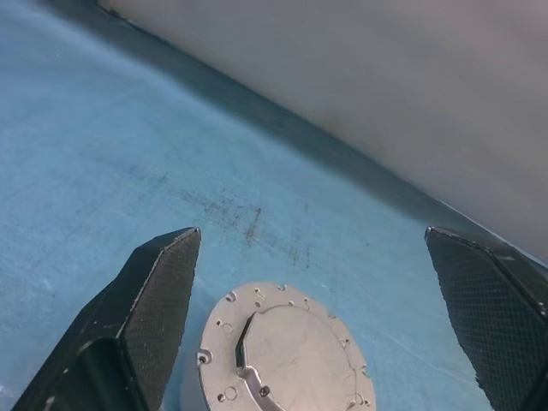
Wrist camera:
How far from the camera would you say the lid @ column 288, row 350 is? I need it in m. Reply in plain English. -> Its depth is about 0.156 metres.
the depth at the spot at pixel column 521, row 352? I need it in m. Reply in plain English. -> Approximately 0.065 metres.
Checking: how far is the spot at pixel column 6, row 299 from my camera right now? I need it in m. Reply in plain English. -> Close to 0.160 metres.
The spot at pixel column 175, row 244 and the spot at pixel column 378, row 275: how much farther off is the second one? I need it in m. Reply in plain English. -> I'd say 0.272 metres.
